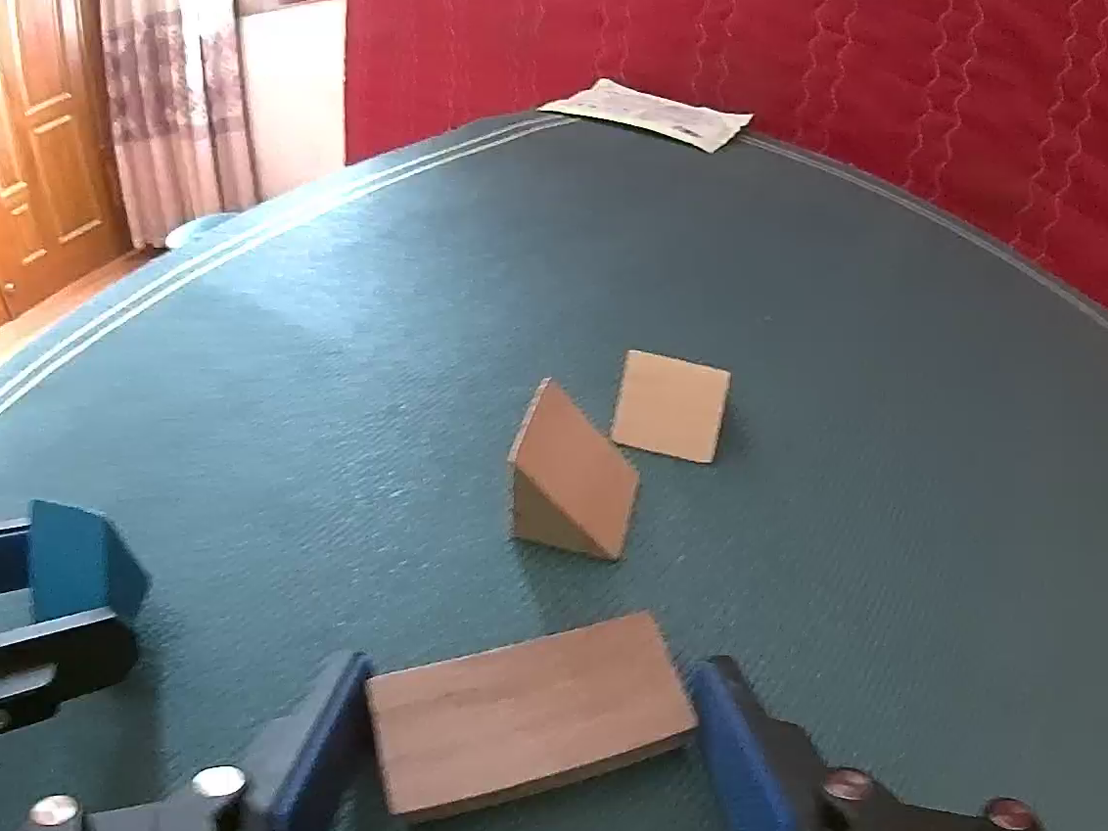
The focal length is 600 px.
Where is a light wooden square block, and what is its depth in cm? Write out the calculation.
Location: (672, 406)
Edges: (617, 396), (723, 418)
Apparent size = √((723 − 617)² + (418 − 396)²) = 108 px
Real size ≈ 3.1 cm
Distance from the camera = focal length × real size / apparent size = 600 × 3.1 / 108 = 17.2 cm
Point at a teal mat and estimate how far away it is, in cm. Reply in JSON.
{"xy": [971, 527], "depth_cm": 15.4}
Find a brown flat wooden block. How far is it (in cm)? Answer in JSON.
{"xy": [530, 727], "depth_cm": 10.5}
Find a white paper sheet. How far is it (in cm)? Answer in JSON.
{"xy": [648, 113], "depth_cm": 39.0}
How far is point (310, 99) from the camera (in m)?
1.286
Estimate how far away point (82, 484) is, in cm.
15.6
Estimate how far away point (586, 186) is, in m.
0.296
